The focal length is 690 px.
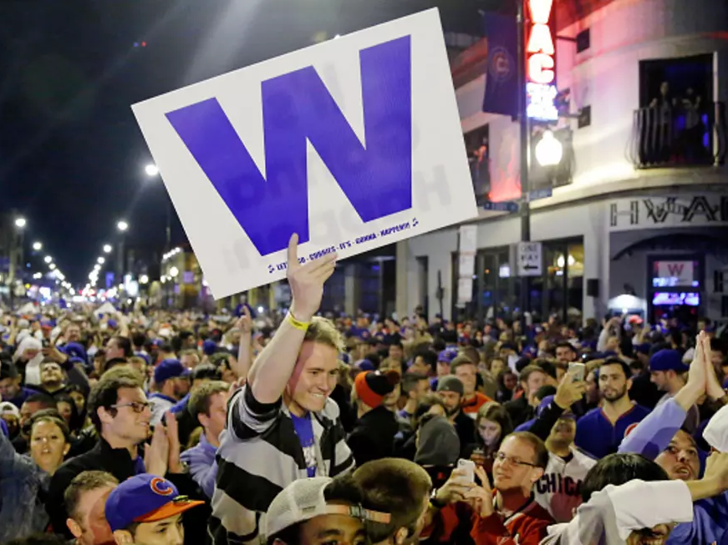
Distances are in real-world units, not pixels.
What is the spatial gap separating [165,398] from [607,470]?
5459 mm

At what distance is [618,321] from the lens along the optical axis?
48.5 ft

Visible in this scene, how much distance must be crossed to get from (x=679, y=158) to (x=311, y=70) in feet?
55.9

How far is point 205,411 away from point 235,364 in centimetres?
298

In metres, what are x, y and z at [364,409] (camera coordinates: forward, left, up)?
(5.48, -0.01, -1.09)

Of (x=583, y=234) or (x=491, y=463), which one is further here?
(x=583, y=234)

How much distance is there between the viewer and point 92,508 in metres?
3.35

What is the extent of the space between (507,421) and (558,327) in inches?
448

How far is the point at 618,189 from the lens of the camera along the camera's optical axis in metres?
18.5

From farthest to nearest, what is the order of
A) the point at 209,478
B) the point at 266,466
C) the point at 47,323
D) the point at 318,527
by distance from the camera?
the point at 47,323 > the point at 209,478 > the point at 266,466 > the point at 318,527

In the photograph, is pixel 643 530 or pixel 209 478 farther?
pixel 209 478

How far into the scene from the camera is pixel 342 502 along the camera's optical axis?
93.4 inches

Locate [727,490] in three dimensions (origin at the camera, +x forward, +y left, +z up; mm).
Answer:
(3330, -1783, -1070)

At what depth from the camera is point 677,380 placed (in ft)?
23.5

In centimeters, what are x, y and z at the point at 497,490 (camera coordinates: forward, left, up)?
(387, -76, -123)

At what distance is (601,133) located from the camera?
1949 centimetres

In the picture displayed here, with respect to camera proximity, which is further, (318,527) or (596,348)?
(596,348)

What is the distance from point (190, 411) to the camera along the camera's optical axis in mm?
5025

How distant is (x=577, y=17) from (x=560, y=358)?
46.7 ft

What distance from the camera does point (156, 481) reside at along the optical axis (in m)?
3.07

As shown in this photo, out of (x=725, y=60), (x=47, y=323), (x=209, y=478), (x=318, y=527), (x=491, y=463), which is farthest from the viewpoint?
(x=47, y=323)

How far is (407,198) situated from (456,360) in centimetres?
510

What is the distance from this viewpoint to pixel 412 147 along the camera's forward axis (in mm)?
3236
